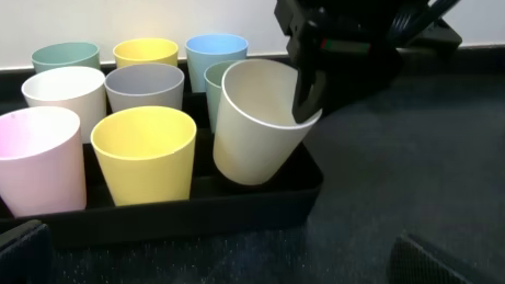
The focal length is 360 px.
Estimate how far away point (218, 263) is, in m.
0.264
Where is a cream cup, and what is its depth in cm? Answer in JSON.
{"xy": [259, 124], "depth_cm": 24.1}
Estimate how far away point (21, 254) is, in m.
0.091
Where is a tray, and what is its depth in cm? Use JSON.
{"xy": [187, 217], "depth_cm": 26.9}
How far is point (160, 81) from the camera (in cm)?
36.2
